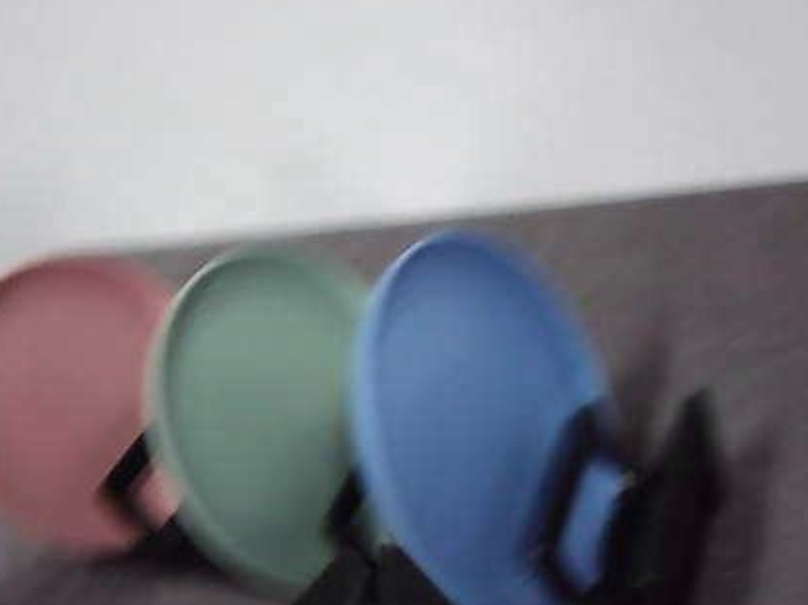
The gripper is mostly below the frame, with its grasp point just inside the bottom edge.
Question: Distance from the jaw tips to the blue plate at (474, 376) along the approach axis? Reply in plain English.
Answer: Estimated 12.6 inches.

Question: How far apart sideways are the gripper tips and the green plate at (253, 349), and in what direction? Reply in plain English.
Answer: 2.5 inches left to line up with the green plate at (253, 349).

Question: Would moving the gripper 20 inches in its pointing direction leave it still before the green plate at (253, 349)? (yes/no)
Answer: No.

Question: How far left/right must the TCP travel to sit in line with the blue plate at (474, 376)? Reply in plain English.
Answer: My estimate is 2.2 inches right.

